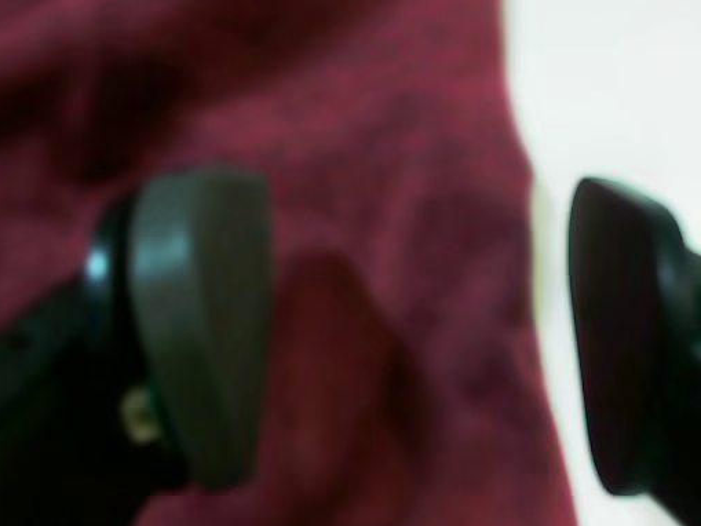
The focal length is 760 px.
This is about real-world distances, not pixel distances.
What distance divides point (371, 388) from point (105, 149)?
65 millimetres

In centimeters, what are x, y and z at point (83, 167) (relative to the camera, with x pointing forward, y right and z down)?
(14.0, -4.7, -1.7)

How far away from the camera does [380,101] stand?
0.139m

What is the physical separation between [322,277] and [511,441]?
0.146 feet

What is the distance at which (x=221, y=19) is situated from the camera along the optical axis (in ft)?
0.462

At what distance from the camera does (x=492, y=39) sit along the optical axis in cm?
13.7

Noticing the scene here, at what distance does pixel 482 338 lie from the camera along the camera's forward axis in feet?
0.438

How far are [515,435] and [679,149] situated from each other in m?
0.060

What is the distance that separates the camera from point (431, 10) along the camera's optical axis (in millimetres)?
140

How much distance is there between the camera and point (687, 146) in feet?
0.439

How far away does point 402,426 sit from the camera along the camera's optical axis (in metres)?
0.135

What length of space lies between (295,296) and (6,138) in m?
0.060

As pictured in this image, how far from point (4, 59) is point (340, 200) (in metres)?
0.066

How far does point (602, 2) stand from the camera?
5.33 inches

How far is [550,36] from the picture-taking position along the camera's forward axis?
13.6 cm

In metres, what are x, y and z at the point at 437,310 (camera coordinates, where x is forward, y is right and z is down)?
(0.135, 0.016, 0.009)

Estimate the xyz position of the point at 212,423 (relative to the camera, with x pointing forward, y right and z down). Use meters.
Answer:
(0.087, -0.015, 0.018)
